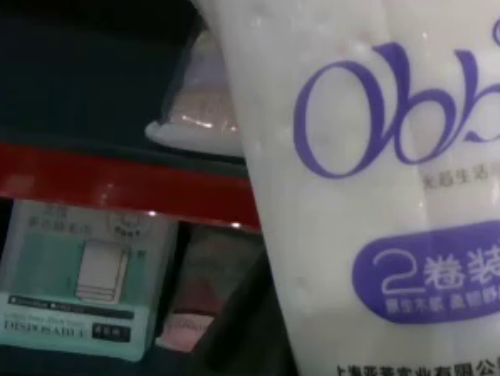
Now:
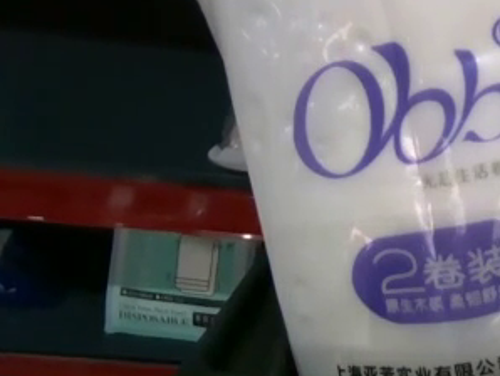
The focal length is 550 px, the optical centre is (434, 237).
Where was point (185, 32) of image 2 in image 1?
[123, 19]
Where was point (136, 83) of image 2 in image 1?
[68, 60]
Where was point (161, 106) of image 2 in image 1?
[95, 84]
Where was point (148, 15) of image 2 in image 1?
out of view
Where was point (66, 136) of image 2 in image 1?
out of view
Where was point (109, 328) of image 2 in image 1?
out of view
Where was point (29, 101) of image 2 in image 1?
out of view
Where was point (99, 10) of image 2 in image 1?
out of view
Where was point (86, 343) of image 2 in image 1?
out of view
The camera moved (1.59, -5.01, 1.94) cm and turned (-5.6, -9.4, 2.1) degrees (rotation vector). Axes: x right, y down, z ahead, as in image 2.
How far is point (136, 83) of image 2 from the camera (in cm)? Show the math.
Match in image 1: (68, 60)
Lens distortion: too large to triangulate
Depth by eye ≈ 42.8 cm
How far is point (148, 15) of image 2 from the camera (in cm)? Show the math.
Match in image 1: out of view, so can't triangulate
Depth by eye ≈ 45.3 cm
